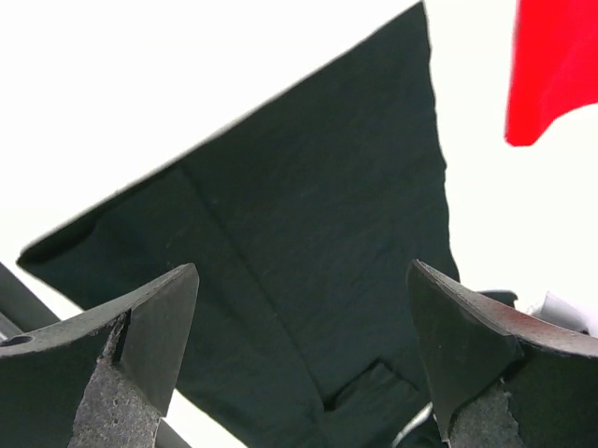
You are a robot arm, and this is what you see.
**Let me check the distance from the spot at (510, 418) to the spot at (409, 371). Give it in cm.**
It comes to 58.7 centimetres.

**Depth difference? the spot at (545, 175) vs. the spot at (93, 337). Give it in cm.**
It's 48.0 centimetres deeper.

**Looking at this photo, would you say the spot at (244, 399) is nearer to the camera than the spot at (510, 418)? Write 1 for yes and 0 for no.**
0

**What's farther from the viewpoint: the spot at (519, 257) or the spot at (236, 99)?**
The spot at (519, 257) is the farther one.

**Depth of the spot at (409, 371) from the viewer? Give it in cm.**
Depth: 60.8 centimetres.

